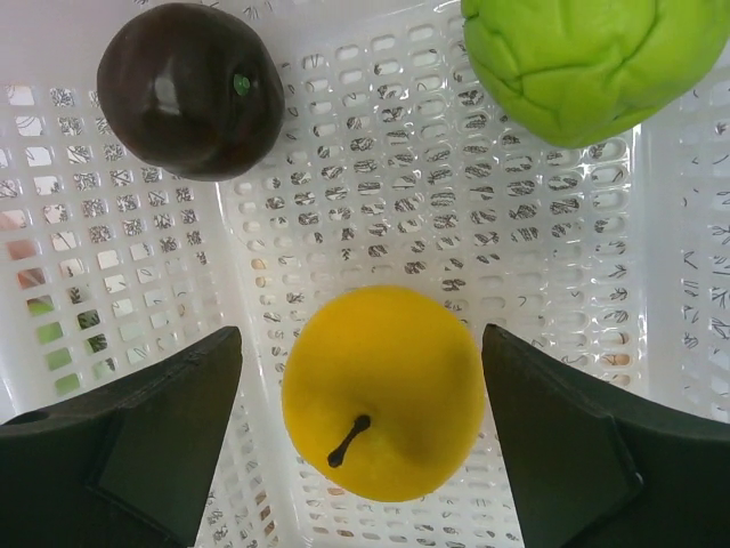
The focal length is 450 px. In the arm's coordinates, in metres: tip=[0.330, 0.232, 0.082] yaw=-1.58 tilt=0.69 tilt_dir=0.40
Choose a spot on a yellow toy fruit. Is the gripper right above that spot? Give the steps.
Yellow toy fruit: at (383, 393)
Going straight down, the gripper lands at: (363, 334)
Gap right in the image ≈ 0.009 m
Gap up in the image ≈ -0.017 m
Image right, in the arm's axes = (cos(yaw), sin(yaw)) = (cos(-1.58), sin(-1.58)) = (-0.009, -1.000)
Image up, in the arm's axes = (-sin(yaw), cos(yaw)) = (1.000, -0.009)
Move = gap right × image right + gap up × image up = 0.009 × (-0.009, -1.000) + (-0.017) × (1.000, -0.009) = (-0.017, -0.009) m
Goal = tip + move = (0.330, 0.232) + (-0.017, -0.009) = (0.313, 0.223) m
Length of the move = √((-0.017)² + (-0.009)²) = 0.019 m
Lined up (within 0.02 m)? 0.019 < 0.02, so yes
